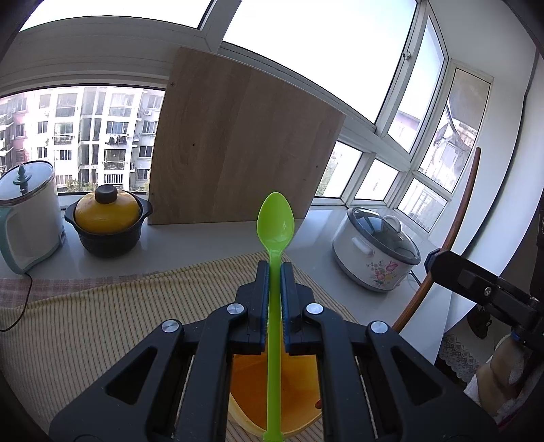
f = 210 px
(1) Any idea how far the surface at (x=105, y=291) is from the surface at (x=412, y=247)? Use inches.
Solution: It comes to 29.3 in.
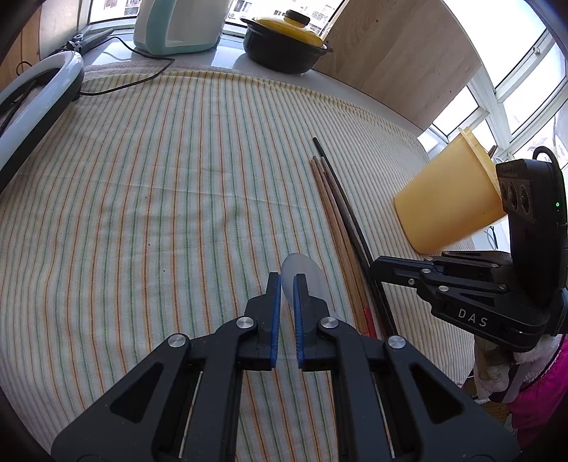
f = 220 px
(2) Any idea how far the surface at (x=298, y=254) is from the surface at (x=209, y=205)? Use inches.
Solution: It comes to 3.0 in.
